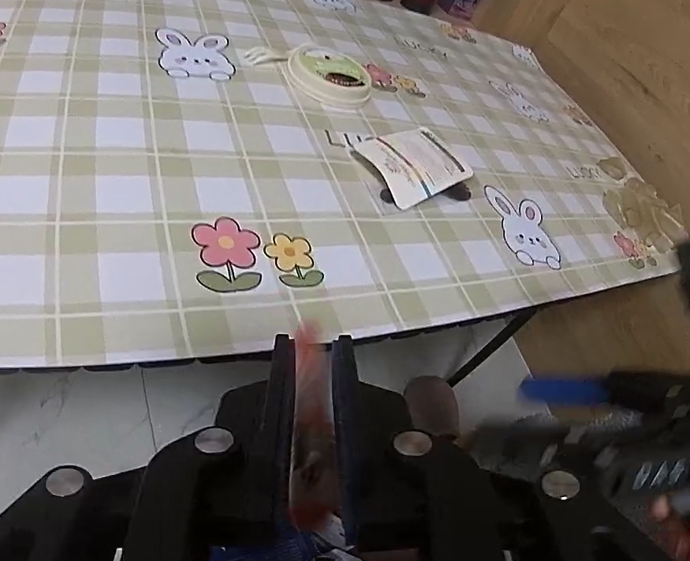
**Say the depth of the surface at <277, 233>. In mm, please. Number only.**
306

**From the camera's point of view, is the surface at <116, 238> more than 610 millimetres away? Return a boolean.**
False

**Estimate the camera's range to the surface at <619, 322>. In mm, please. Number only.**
830

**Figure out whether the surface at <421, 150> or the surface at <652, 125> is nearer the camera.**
surface at <421, 150>

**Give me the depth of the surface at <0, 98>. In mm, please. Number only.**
271

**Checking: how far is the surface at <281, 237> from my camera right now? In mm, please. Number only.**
306

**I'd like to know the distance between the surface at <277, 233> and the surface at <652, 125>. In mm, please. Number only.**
776

